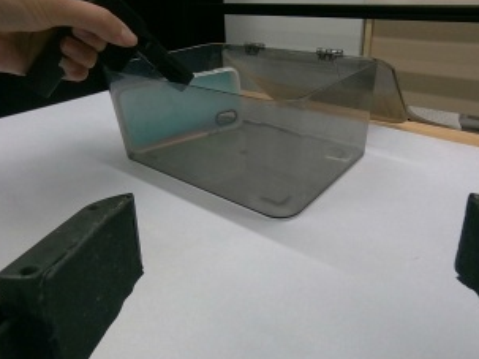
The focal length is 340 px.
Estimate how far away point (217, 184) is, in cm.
30.0
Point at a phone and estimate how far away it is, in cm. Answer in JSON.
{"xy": [169, 114], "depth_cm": 29.7}
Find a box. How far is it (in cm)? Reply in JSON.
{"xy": [253, 133], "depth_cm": 24.7}
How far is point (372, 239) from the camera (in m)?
0.254
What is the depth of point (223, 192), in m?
0.300
